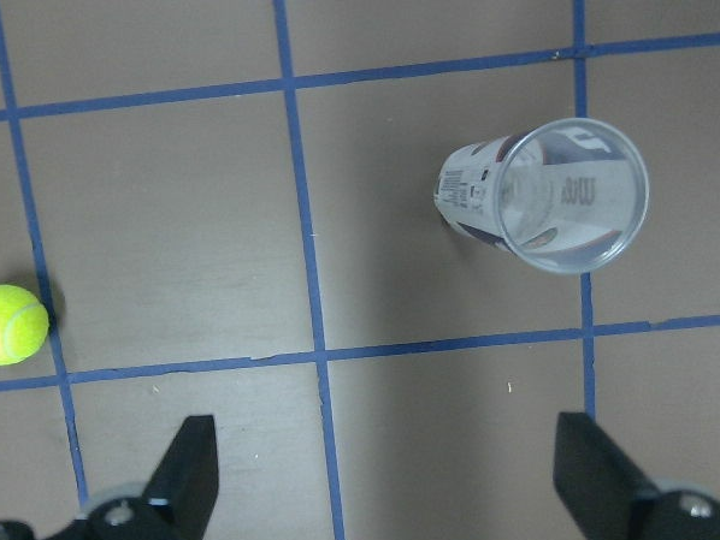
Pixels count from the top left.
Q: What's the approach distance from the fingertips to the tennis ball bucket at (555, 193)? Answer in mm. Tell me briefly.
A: About 226 mm.
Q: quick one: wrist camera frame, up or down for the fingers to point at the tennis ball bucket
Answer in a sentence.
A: Shift up, then it points at the tennis ball bucket.
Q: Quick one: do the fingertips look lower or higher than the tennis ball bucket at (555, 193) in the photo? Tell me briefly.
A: The fingertips are lower in the photo.
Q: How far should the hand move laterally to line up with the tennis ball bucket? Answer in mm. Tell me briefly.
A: About 120 mm right, I think.
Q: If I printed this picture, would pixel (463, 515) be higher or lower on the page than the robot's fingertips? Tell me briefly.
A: In the picture, pixel (463, 515) appears lower than the robot's fingertips.
